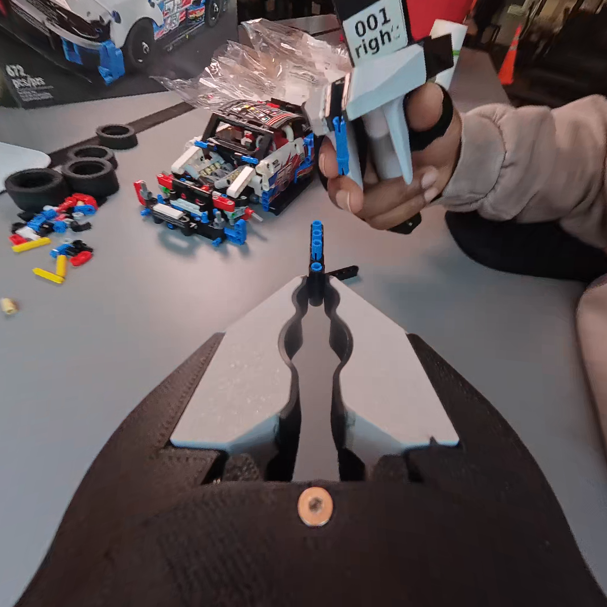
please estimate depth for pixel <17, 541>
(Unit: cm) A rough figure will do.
Roughly 13 centimetres.

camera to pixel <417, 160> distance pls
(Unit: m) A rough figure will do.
It's roughly 0.21 metres from the lens.

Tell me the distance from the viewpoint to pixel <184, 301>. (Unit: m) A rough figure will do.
The depth is 0.23 metres.

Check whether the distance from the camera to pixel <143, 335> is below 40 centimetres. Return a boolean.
True

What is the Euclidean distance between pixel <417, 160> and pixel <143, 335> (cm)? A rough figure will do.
approx 23 centimetres

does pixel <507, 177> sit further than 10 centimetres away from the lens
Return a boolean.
True

